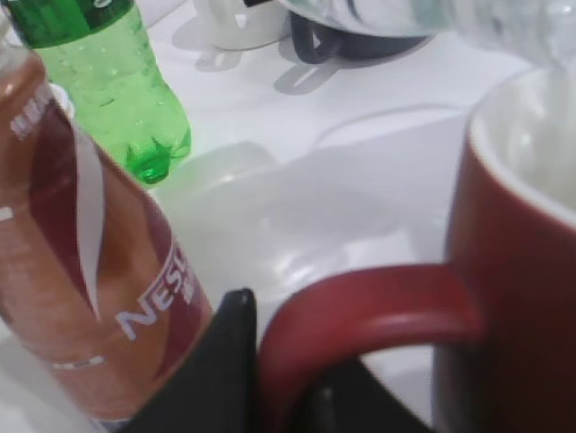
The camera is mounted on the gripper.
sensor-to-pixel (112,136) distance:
12.1 in
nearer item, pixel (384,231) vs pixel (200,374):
pixel (200,374)
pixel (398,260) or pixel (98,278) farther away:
pixel (398,260)
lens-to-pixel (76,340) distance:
6.3 in
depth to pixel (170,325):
6.9 in
